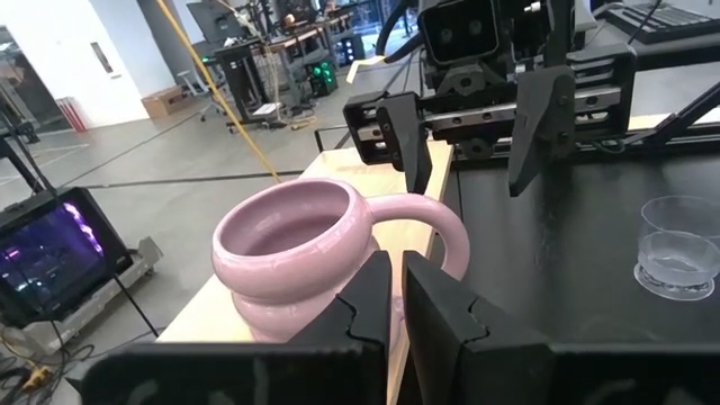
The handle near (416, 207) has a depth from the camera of 19.0 cm.
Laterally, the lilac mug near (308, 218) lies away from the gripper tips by 4.3 cm left.
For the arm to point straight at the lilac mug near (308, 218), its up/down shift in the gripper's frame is 2.7 cm down.
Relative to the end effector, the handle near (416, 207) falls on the right.
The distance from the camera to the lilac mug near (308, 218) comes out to 22.1 cm.
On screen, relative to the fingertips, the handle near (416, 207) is higher.
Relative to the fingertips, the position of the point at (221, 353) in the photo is lower.
